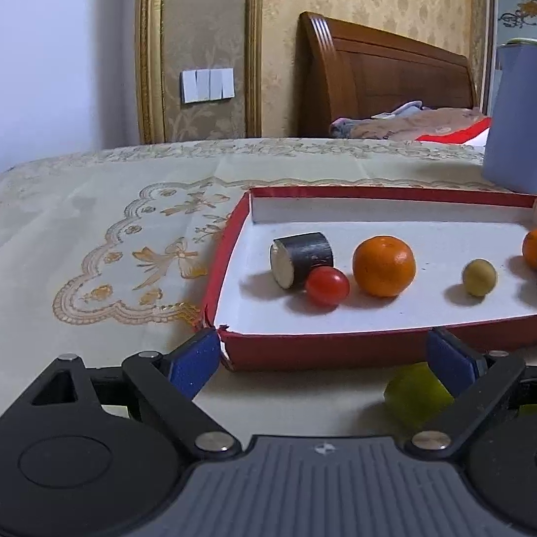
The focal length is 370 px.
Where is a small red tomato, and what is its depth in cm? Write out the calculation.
Pixel: (326, 284)
Opposite edges: (307, 276), (346, 296)
Apparent size = √((346 − 307)² + (296 − 276)²) = 44 px
Real size ≈ 2.7 cm
Depth = focal length × real size ÷ apparent size = 370 × 2.7 ÷ 44 = 22.7 cm
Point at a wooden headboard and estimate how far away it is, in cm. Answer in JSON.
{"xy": [361, 70], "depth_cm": 137.3}
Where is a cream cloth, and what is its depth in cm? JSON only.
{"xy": [87, 255], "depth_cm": 28.1}
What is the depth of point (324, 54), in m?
1.18
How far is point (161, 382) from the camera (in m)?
0.08
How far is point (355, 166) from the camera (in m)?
0.53
